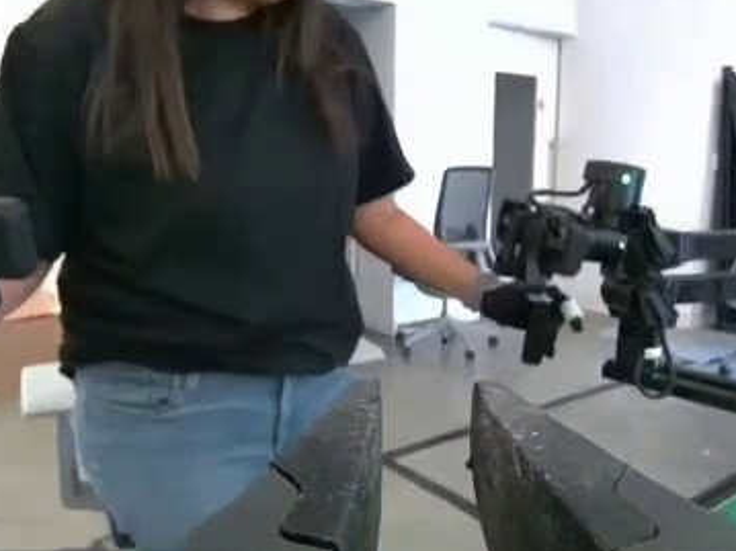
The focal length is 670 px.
Query: Which is closer to the camera if you compare the spot at pixel (583, 128) and the spot at pixel (5, 420)? Use a full sentence.
Result: Of the spot at pixel (5, 420) and the spot at pixel (583, 128), the one nearer the lens is the spot at pixel (5, 420).
Query: Estimate the real-world distance between the spot at pixel (107, 230) and the spot at pixel (468, 207). Use a full sentence.
Result: The spot at pixel (468, 207) lies at a distance from the spot at pixel (107, 230) of about 12.2 feet.
Query: is the spot at pixel (107, 230) behind the spot at pixel (468, 207) depth-wise
Result: No
Query: distance from camera to the spot at pixel (454, 414)? Use a full sentence.
Result: The distance from the camera to the spot at pixel (454, 414) is 10.3 feet.
Query: Roughly how far is the spot at pixel (419, 117) from the spot at pixel (583, 128) in the actual scene? Use a full sentence.
Result: The direct distance between the spot at pixel (419, 117) and the spot at pixel (583, 128) works out to 4.1 feet.
Query: distance camera the spot at pixel (419, 117)
Use a full sentence.
Result: The estimated depth of the spot at pixel (419, 117) from the camera is 14.9 feet.
Query: How far into the scene is the spot at pixel (91, 44), counting from the camera? Use a full sentence.
Result: The distance from the camera to the spot at pixel (91, 44) is 2.1 feet.
